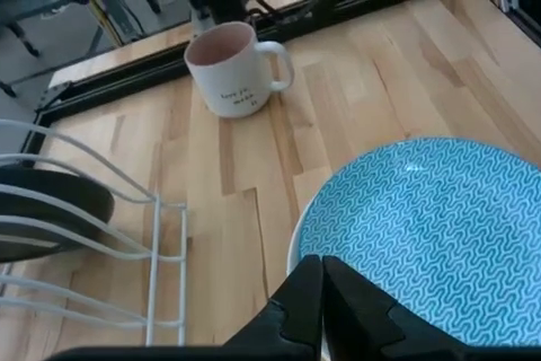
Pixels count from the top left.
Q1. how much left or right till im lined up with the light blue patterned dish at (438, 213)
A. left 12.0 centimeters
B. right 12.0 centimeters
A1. B. right 12.0 centimeters

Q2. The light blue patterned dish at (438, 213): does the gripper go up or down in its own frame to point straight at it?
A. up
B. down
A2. B. down

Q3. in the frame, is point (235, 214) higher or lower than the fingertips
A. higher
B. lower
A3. A. higher

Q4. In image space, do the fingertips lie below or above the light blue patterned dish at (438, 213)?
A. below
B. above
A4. A. below

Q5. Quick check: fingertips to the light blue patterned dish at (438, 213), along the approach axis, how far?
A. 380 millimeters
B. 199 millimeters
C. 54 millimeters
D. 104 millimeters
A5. B. 199 millimeters

